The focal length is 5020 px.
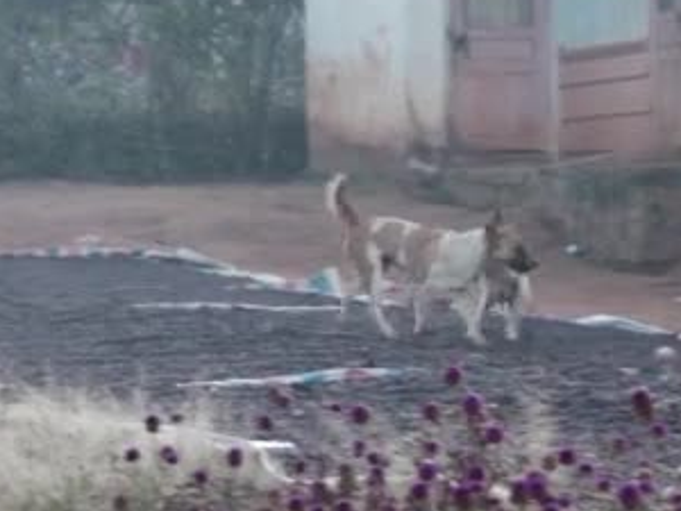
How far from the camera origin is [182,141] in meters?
44.5

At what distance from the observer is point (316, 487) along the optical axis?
1010 cm

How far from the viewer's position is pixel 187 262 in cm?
3182

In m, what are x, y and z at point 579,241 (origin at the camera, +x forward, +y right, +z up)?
(32.41, 1.55, 0.09)

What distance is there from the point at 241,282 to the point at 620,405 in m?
13.2

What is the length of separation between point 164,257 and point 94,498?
20.1 metres

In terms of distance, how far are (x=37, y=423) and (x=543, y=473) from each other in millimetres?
3814

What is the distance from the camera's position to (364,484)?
10.4 m

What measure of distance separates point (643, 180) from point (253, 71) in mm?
14356

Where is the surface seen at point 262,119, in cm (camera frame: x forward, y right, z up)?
(4503, -70, 122)

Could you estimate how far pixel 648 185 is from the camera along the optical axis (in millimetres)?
31244

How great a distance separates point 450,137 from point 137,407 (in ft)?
76.5

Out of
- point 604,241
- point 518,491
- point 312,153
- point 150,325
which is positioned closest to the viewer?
point 518,491

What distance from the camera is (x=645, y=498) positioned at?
9672mm

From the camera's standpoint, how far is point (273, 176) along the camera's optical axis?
146ft

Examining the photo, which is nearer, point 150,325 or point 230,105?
point 150,325

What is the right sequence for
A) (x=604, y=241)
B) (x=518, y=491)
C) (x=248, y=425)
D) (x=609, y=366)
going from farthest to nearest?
(x=604, y=241) > (x=609, y=366) > (x=248, y=425) > (x=518, y=491)

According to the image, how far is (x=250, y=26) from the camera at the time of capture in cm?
4542

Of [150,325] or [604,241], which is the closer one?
[150,325]

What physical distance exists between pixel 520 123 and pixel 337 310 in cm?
1426

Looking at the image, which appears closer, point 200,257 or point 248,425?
point 248,425

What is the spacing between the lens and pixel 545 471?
10227 mm

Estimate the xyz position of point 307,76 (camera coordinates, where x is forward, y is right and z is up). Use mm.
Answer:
(44639, -293, 1594)
